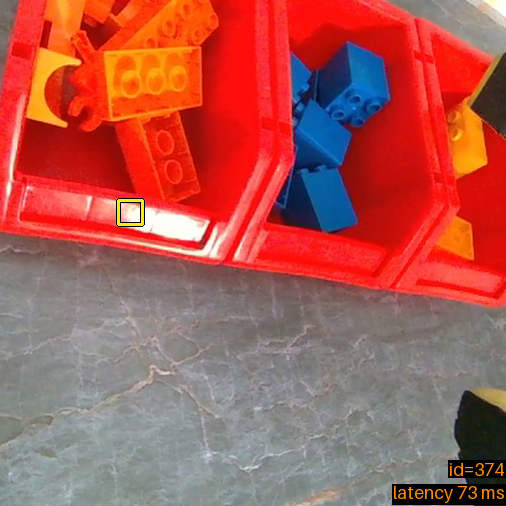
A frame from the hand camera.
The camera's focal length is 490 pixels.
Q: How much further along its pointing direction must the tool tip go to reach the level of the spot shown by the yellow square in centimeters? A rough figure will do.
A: 14
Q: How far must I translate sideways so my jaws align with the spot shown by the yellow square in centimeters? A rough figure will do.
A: left 4
